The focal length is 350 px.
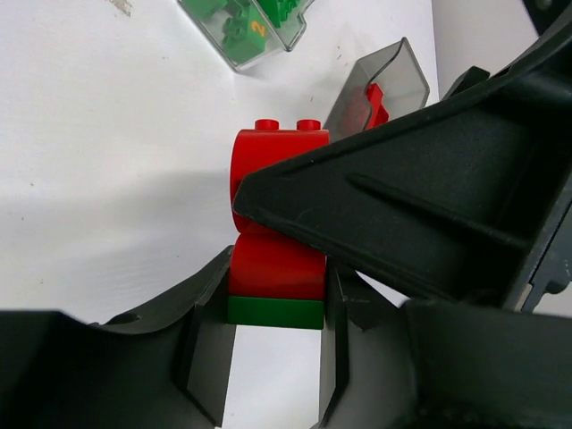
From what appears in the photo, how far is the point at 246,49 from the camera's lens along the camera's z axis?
0.278 metres

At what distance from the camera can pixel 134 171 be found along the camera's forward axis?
9.47 inches

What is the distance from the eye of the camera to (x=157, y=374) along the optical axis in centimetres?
6.0

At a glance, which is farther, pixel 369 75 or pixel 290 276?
pixel 369 75

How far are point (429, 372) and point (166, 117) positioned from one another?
0.263 meters

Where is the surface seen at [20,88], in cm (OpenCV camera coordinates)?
(-15.1, -7.3, 19.7)

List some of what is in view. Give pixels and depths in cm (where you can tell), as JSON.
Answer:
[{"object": "smoky grey see-through tub", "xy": [393, 76]}, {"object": "green flat plate", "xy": [274, 312], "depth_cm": 11.5}]

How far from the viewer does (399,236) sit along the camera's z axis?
0.099 m

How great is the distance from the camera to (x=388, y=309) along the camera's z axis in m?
0.081

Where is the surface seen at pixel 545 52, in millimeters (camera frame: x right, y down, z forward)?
(62, -40, 83)

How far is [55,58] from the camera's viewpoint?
209 millimetres

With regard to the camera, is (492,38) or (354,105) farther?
(492,38)

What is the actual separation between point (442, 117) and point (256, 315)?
0.082 m

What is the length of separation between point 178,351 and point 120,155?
0.199 metres

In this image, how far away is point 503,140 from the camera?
0.096 metres

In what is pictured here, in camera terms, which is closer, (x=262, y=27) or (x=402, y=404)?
(x=402, y=404)

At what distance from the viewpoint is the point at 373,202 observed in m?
0.100

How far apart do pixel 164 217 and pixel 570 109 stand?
0.765 feet
